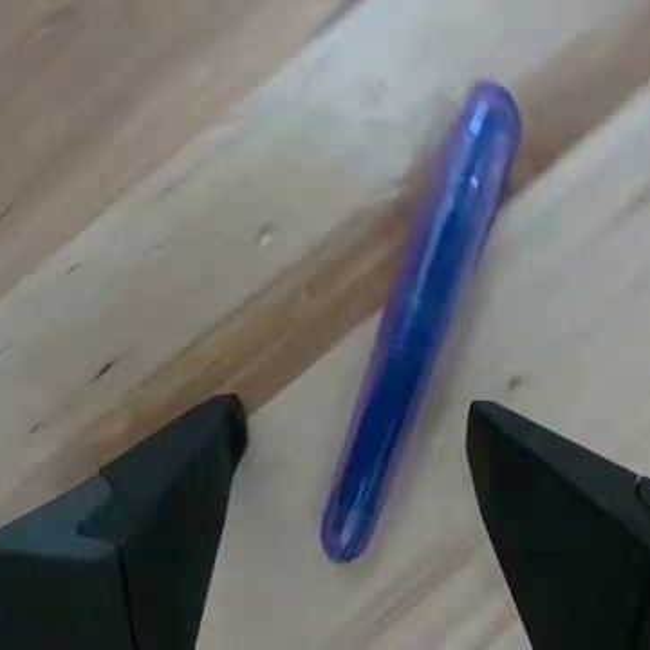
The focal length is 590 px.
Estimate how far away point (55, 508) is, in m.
0.06
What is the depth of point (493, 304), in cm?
9.5
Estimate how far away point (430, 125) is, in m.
0.09
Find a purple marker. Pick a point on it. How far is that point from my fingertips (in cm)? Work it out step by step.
Where the fingertips would meet: at (359, 432), depth ≈ 11.0 cm
Purple marker: at (452, 228), depth ≈ 8.5 cm
Ahead = object depth − fingertip depth = 8.5 − 11.0 = -2.5 cm
Right of the fingertips ≈ 1.1 cm
Down from the fingertips ≈ -3.4 cm
Total distance = √(ahead² + right² + down²) = √((-2.5)² + 1.1² + (-3.4)²) = 4.4 cm
